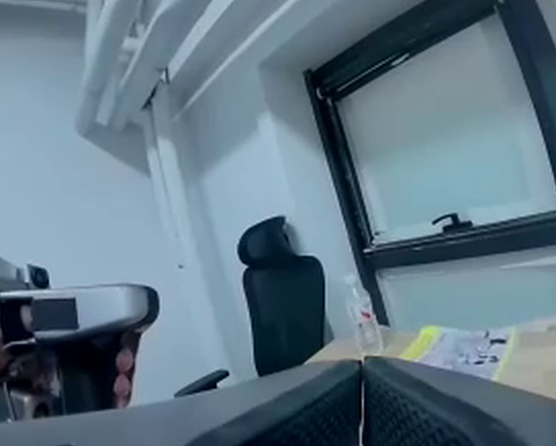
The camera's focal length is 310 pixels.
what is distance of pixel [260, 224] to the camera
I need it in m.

1.31

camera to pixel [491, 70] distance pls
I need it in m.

0.80

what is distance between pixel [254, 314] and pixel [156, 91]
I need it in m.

1.26

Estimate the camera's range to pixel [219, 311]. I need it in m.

1.63

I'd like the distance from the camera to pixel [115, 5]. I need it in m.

0.92

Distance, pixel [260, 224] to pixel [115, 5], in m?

0.98

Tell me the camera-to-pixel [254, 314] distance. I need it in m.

1.38

